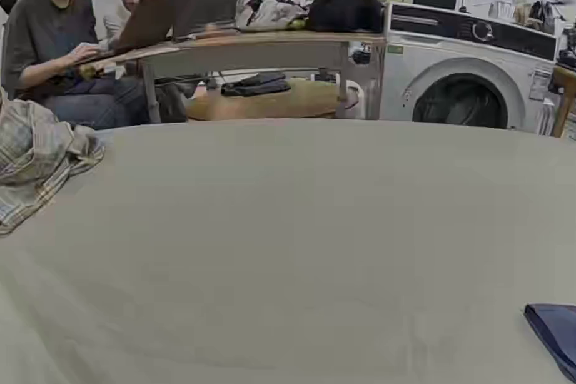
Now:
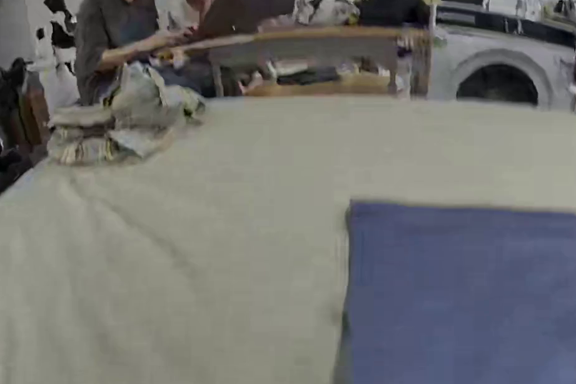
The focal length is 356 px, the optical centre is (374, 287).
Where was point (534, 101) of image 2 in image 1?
[502, 116]
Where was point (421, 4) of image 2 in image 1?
[376, 6]
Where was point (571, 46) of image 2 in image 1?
[548, 56]
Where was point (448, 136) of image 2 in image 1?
[384, 188]
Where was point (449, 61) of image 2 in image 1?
[408, 70]
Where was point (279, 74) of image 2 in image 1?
[225, 83]
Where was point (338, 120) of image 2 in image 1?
[244, 163]
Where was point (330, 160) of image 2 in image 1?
[204, 244]
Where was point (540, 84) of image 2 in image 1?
[509, 96]
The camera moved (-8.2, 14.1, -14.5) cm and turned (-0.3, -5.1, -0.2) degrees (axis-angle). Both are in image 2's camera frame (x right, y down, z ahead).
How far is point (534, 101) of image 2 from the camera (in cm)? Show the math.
Same point in image 1: (502, 116)
Lens distortion: too large to triangulate
Estimated depth: about 122.5 cm
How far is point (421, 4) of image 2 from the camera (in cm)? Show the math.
Same point in image 1: (376, 6)
Lens distortion: too large to triangulate
Estimated depth: about 103.4 cm
